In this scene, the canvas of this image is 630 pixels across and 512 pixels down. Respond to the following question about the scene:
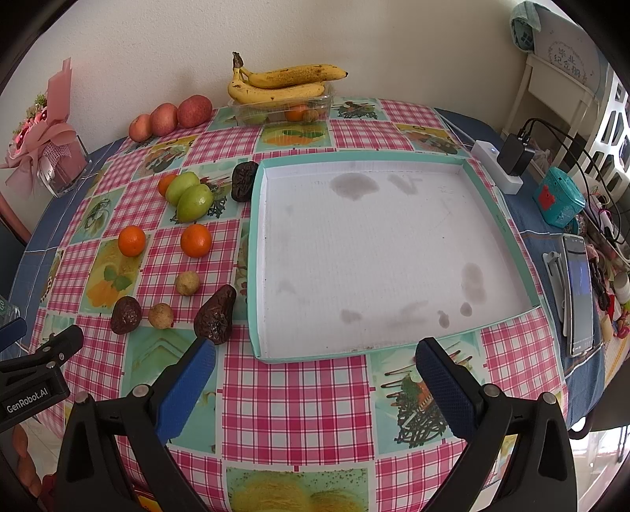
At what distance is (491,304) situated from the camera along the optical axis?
0.20 m

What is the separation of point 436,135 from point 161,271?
19.67 inches

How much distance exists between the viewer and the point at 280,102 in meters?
0.32

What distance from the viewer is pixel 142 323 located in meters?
0.20

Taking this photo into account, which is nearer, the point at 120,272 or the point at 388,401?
the point at 388,401

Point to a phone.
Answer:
(579, 291)

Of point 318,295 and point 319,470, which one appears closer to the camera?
point 319,470

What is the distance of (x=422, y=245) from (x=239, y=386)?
22.5 cm

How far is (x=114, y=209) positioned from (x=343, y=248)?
0.38 meters

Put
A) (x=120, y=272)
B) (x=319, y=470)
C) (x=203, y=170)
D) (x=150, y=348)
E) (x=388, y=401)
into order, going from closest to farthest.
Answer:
(x=319, y=470), (x=388, y=401), (x=150, y=348), (x=120, y=272), (x=203, y=170)

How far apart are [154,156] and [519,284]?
608 millimetres

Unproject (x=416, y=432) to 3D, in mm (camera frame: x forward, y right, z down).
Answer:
(154, 85, 133)

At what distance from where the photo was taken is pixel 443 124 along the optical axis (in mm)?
393

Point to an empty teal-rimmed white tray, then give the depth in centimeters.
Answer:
[256,252], 22.2 centimeters

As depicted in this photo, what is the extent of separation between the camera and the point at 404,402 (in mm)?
169

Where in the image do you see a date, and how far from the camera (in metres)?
(215, 315), 0.185 metres

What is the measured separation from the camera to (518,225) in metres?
0.26

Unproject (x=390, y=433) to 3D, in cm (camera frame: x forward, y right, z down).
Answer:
(15.6, 6.1, 13.1)

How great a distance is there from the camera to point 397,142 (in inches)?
12.94

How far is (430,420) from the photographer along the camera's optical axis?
0.518 feet
